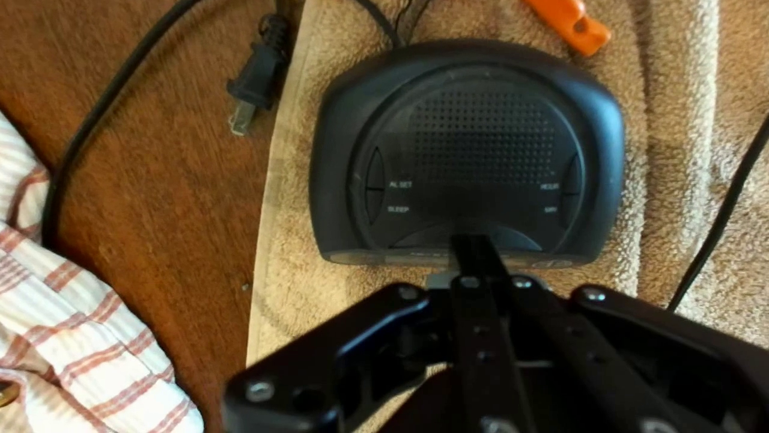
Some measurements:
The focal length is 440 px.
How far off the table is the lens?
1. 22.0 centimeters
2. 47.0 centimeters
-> 1
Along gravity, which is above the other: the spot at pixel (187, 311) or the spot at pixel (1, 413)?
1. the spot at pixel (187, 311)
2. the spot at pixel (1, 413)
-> 2
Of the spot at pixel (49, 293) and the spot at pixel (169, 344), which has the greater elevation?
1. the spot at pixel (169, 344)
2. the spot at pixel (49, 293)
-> 2
